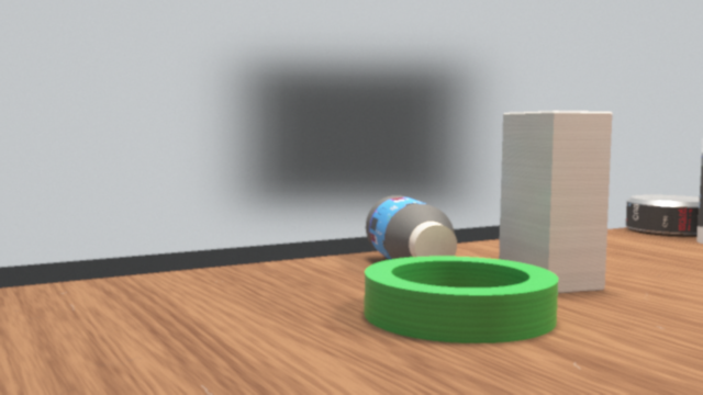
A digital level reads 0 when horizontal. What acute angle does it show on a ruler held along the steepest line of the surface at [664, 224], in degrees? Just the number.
90

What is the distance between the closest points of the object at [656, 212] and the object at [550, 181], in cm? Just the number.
24.1

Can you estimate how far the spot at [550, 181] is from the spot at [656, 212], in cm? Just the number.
31.5

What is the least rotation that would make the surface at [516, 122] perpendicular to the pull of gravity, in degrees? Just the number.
90

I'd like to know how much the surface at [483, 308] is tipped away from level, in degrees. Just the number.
90

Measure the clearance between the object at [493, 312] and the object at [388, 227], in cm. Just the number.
3.0

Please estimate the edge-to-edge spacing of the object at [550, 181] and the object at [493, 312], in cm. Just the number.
3.1

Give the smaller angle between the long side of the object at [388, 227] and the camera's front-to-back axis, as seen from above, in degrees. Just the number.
12

